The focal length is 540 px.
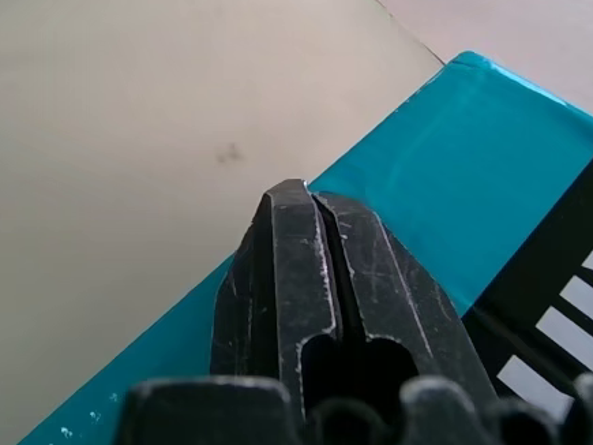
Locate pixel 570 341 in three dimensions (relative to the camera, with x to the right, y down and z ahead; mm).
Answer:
(51, 22, 103)

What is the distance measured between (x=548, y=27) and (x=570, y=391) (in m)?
0.214

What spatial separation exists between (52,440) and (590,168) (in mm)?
121

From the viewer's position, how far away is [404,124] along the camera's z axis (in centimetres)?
12.4

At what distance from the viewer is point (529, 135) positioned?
0.122 m

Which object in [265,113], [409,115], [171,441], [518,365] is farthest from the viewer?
[265,113]

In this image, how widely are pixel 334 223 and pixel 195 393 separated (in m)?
0.035

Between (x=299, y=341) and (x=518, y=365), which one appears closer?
(x=299, y=341)

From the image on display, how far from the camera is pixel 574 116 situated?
124 millimetres

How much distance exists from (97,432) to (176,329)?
0.023 m

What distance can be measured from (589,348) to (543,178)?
0.036 metres

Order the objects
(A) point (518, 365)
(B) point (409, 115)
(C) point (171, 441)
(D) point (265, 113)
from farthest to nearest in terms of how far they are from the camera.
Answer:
1. (D) point (265, 113)
2. (B) point (409, 115)
3. (A) point (518, 365)
4. (C) point (171, 441)

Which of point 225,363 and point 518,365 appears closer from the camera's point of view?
point 225,363

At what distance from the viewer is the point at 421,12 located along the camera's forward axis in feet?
0.872

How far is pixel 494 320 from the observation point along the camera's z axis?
104 millimetres

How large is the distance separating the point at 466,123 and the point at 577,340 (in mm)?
51

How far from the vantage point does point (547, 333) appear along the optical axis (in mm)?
103

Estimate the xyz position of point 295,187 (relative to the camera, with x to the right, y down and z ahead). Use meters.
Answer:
(0.000, -0.006, 0.089)

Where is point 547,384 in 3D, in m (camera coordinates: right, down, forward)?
(0.044, 0.028, 0.099)

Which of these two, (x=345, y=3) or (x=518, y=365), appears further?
(x=345, y=3)

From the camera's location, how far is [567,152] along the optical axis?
0.120 meters

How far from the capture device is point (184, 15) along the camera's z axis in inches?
10.59

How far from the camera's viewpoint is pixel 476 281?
0.352 ft
